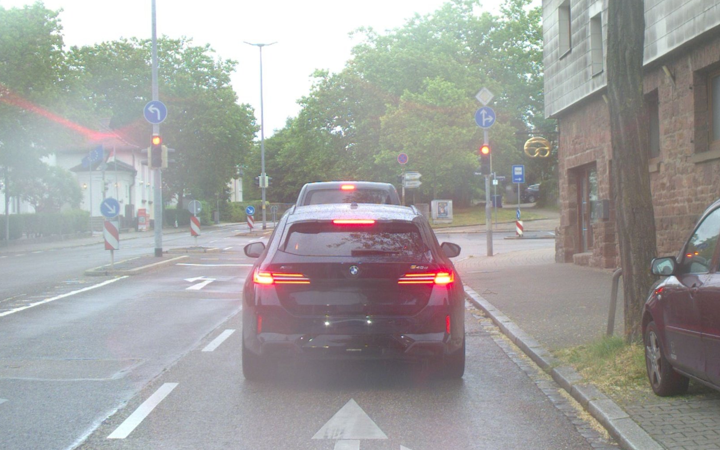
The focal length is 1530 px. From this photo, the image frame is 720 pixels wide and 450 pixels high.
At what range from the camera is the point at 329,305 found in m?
12.2

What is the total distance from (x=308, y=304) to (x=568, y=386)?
2.22 metres

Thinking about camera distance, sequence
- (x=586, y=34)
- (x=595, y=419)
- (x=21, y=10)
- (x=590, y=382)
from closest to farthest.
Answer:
(x=595, y=419) → (x=590, y=382) → (x=586, y=34) → (x=21, y=10)

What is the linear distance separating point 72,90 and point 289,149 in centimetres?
5488

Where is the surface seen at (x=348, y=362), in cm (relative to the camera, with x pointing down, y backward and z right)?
(109, -1221, -9)

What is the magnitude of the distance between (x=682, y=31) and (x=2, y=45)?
52.2 m

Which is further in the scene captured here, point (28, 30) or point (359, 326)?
point (28, 30)

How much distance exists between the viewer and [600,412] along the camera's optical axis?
11.0m

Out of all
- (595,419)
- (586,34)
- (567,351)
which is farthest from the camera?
(586,34)

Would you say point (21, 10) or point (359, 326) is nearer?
point (359, 326)

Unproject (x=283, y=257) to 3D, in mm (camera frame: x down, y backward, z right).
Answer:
(256, -12189, -612)

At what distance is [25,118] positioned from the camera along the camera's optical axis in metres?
63.4

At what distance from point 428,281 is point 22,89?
56978mm

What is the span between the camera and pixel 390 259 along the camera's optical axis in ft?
40.1

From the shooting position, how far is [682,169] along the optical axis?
23.8 m

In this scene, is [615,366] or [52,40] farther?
[52,40]

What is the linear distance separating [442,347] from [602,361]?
1714 millimetres

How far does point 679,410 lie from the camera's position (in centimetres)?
1033

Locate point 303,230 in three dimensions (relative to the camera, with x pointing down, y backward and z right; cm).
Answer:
(4, -1221, -45)

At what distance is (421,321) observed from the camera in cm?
1216

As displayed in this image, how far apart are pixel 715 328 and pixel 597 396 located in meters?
3.10

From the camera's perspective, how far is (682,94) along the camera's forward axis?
23.8 meters

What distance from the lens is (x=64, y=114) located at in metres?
64.5
